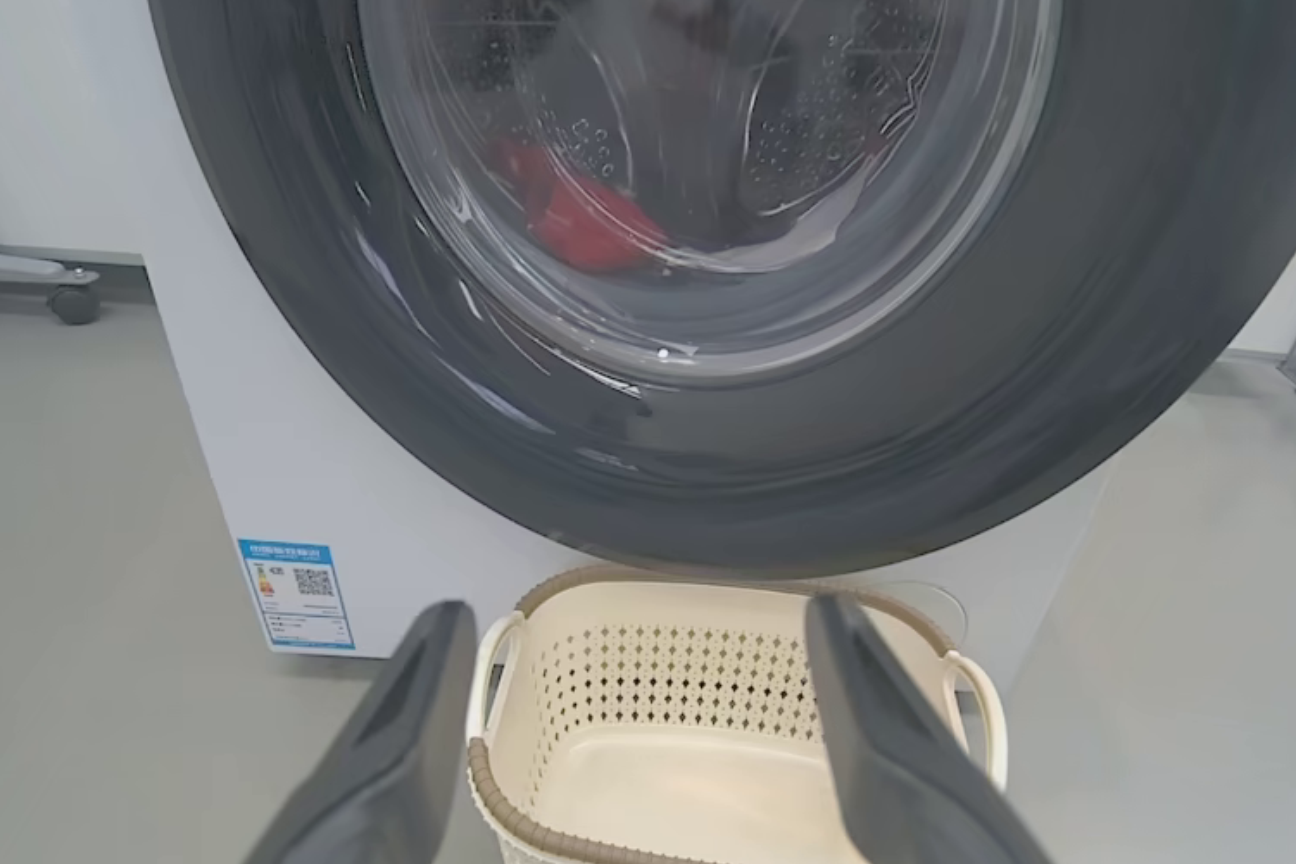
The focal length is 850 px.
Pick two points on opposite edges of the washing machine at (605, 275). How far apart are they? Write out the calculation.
True span ~ 51.3 cm
Opposite edges: (150, 275), (1277, 275)
Apparent span = 1277 - 150 = 1127 px
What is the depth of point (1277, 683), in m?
0.68
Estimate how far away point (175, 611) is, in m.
0.66
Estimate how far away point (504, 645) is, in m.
0.50
